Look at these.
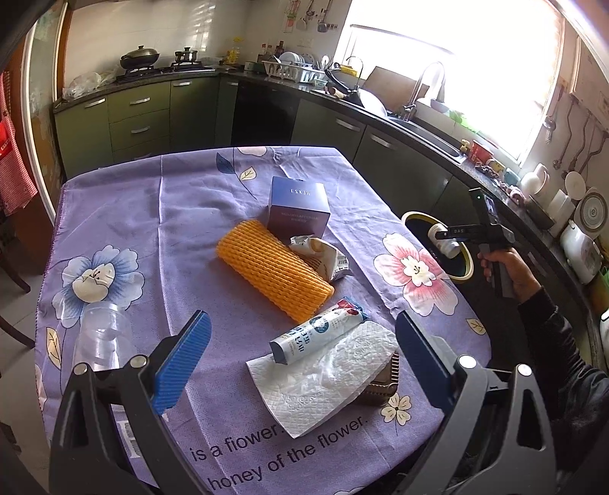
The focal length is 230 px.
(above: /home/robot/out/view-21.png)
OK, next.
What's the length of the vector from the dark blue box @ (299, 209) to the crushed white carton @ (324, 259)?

About 0.070 m, straight-line.

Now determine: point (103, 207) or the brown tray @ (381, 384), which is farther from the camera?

Point (103, 207), I'd say.

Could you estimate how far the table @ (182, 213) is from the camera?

Somewhere near 0.308 m.

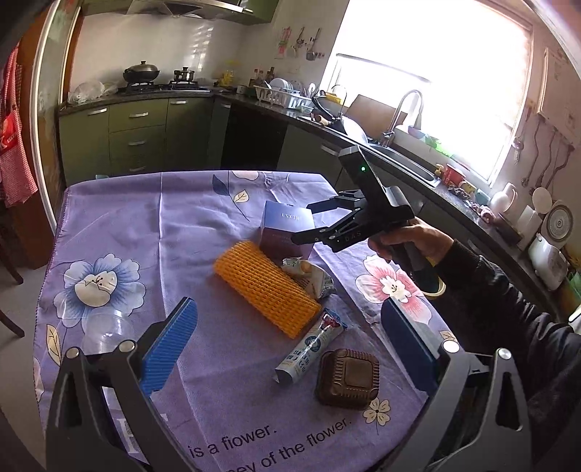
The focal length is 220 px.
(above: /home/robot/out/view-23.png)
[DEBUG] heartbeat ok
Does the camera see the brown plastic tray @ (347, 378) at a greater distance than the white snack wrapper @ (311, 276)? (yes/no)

no

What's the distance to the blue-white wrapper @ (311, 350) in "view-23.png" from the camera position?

Estimated at 0.206 m.

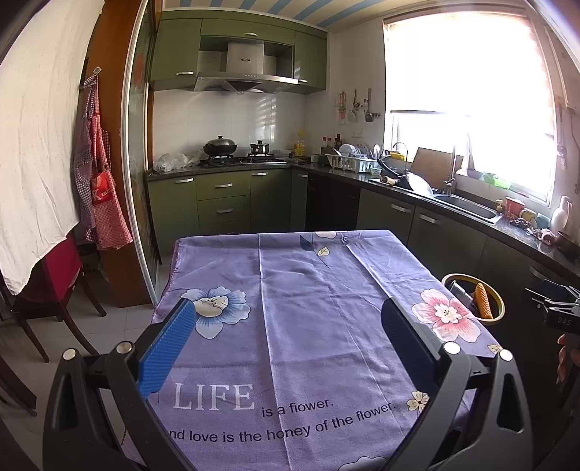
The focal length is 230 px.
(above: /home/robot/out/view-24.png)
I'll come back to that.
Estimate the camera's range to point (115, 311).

The depth is 1.145 m.

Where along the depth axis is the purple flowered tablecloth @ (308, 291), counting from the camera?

The purple flowered tablecloth @ (308, 291) sits about 0.427 m away.

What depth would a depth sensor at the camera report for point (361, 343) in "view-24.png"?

0.306 m.

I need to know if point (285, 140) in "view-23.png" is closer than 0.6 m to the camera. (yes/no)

no

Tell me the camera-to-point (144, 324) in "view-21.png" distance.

0.190 m.

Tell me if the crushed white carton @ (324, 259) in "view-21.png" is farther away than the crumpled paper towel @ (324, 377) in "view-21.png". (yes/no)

yes

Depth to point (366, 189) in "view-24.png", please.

1.257 m from the camera.

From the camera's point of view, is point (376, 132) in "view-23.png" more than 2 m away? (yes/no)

no

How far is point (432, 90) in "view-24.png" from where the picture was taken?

1.177 m or so.

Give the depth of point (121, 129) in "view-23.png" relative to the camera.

1.105 m, roughly.

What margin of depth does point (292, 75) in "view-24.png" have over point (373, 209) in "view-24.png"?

0.580 m, approximately.

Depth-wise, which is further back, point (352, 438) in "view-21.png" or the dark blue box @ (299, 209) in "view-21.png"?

The more distant is the dark blue box @ (299, 209) in "view-21.png".

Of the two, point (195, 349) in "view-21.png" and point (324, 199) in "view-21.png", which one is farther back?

Point (324, 199) in "view-21.png" is further.

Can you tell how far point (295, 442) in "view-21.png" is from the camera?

I'd estimate 0.152 m.

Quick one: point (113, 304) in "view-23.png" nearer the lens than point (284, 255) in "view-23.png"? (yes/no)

yes

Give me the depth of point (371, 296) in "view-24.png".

0.414 m, roughly.

